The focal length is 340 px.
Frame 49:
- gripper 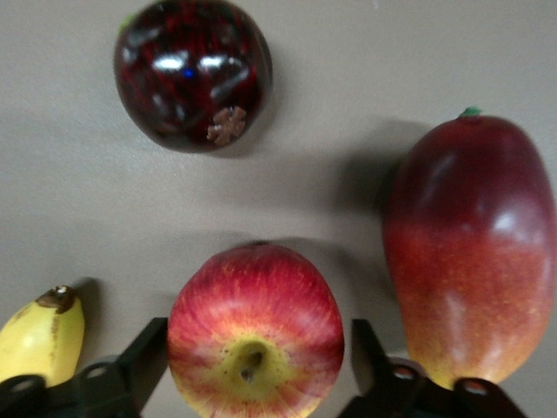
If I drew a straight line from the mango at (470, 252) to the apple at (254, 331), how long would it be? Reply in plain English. 8.1 centimeters or so.
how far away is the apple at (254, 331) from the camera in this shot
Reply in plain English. 11.5 centimeters, roughly.
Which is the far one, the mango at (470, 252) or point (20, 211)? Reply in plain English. That's point (20, 211).
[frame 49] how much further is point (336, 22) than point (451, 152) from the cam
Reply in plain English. I'd say 3.4 centimeters.
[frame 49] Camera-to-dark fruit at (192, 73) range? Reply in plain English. Roughly 11.6 centimeters from the viewpoint.
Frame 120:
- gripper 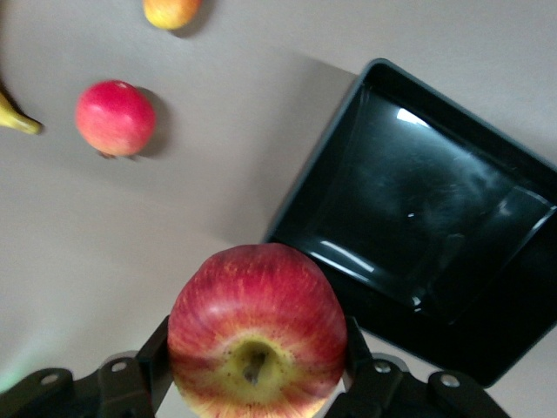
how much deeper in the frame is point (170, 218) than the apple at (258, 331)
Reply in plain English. 33.8 centimeters behind.
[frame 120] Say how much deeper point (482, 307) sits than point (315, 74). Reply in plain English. 7.2 centimeters more distance.
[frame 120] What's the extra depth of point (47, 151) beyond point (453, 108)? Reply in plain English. That's about 13.3 centimeters.
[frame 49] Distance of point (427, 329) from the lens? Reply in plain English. I'd estimate 14.0 centimeters.
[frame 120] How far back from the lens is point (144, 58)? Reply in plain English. Its depth is about 38.3 centimeters.
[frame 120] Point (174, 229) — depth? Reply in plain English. Estimated at 45.7 centimeters.
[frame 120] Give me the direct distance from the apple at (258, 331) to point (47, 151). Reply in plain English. That's roughly 44.6 centimeters.
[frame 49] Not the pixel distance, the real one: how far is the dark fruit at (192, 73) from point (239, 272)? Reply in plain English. About 7.2 centimeters apart.
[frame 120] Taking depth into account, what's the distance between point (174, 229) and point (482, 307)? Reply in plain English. Straight line: 42.9 centimeters.
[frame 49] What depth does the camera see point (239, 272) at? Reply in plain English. I'd estimate 12.2 centimeters.
